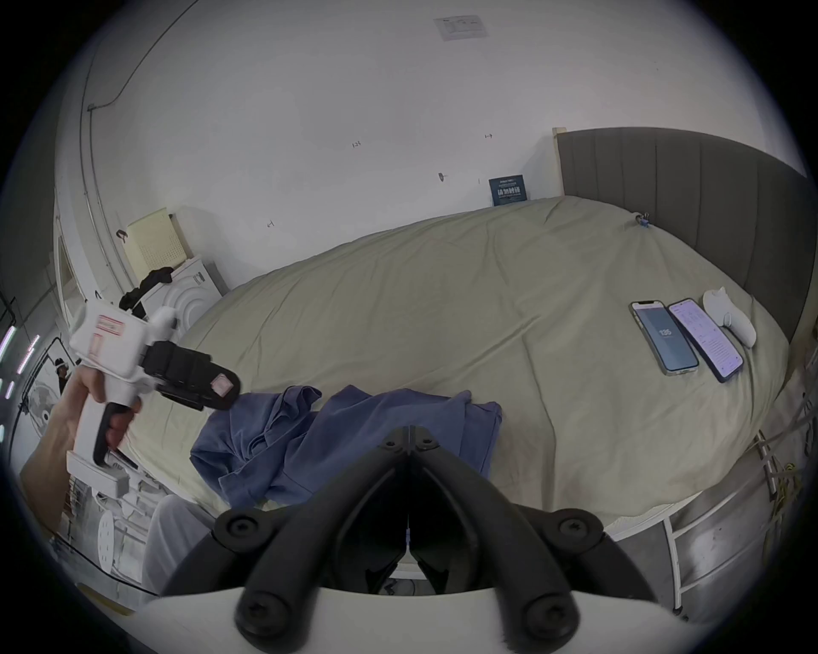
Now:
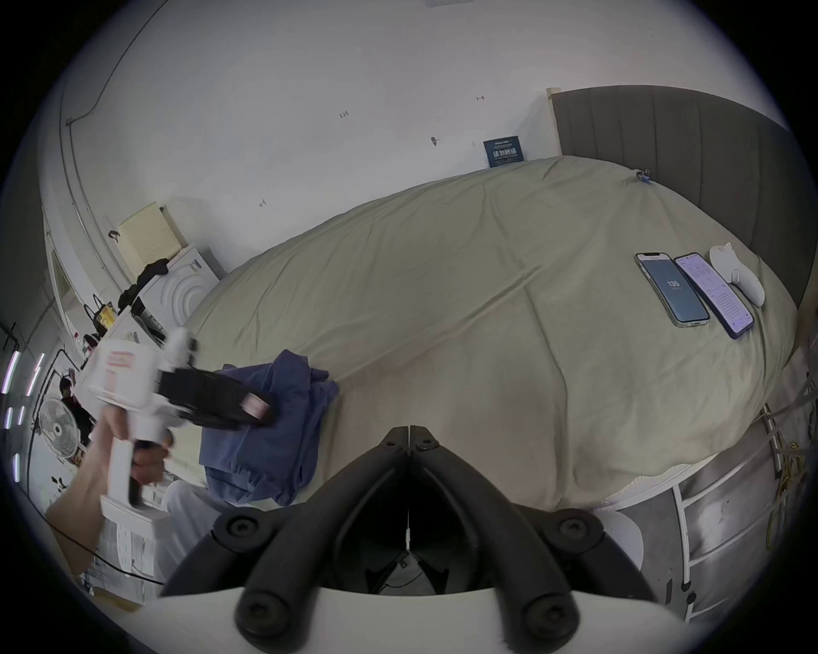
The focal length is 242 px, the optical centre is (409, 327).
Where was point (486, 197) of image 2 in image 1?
[490, 239]
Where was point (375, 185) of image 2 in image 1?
[382, 217]
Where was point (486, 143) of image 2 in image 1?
[491, 181]
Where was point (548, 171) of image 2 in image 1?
[550, 214]
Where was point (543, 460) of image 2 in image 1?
[530, 503]
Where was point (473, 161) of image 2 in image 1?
[477, 199]
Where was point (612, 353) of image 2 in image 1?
[601, 404]
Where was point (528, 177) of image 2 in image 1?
[531, 219]
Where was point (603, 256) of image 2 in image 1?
[599, 306]
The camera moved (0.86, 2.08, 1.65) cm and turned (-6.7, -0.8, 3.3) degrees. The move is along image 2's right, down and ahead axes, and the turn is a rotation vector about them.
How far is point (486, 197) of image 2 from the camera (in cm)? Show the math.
In image 1: (490, 239)
Lens distortion: too large to triangulate
Depth: about 55.5 cm
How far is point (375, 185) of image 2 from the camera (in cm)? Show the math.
In image 1: (382, 217)
Lens distortion: too large to triangulate
Depth: about 105.8 cm
